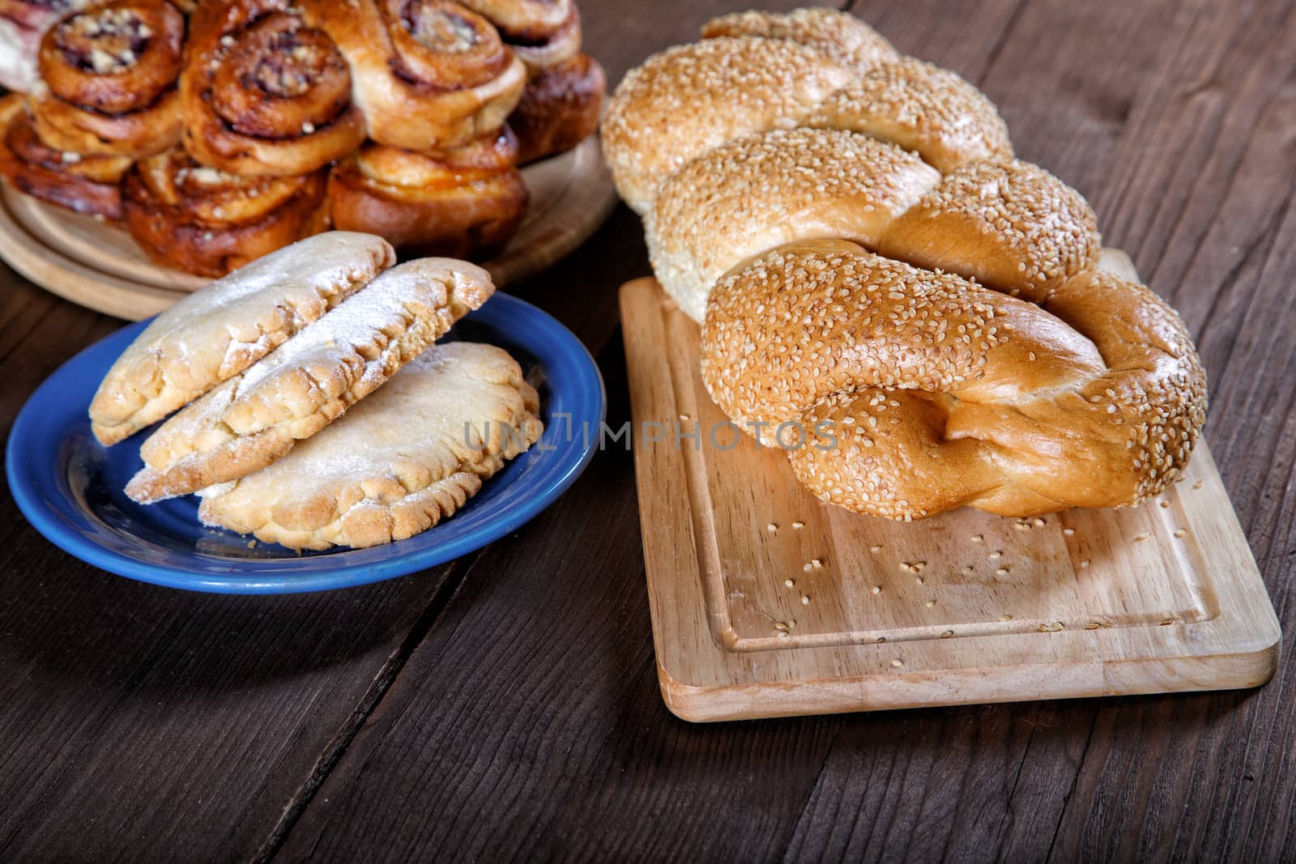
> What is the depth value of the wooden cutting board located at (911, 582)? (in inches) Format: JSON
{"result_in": 21.2}
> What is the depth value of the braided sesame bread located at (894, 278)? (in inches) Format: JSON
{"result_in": 21.6}
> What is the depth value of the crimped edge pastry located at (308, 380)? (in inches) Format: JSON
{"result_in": 20.3}
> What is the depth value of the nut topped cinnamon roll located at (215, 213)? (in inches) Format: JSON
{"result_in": 25.1}
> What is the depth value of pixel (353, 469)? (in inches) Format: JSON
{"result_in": 20.8}
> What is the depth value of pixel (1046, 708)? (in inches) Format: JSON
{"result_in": 20.4}
